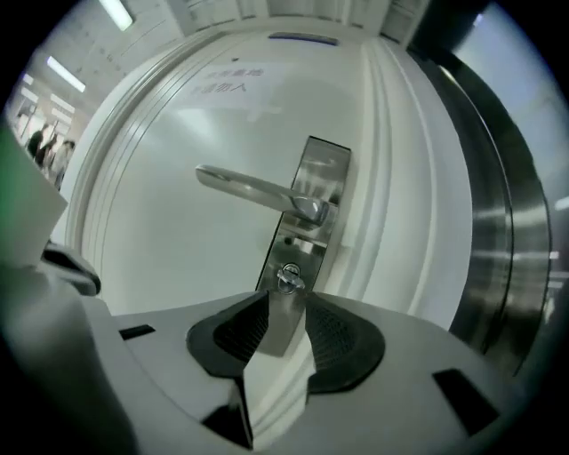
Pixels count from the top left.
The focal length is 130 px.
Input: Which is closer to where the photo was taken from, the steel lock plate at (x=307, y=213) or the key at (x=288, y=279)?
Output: the steel lock plate
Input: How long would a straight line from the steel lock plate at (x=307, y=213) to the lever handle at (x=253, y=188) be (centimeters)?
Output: around 5.1 cm
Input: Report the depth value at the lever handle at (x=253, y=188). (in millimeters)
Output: around 112 mm
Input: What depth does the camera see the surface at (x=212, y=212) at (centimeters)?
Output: around 18.1 cm
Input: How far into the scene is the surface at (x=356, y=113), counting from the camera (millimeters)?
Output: around 190 mm
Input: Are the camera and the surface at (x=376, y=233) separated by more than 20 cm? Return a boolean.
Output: false
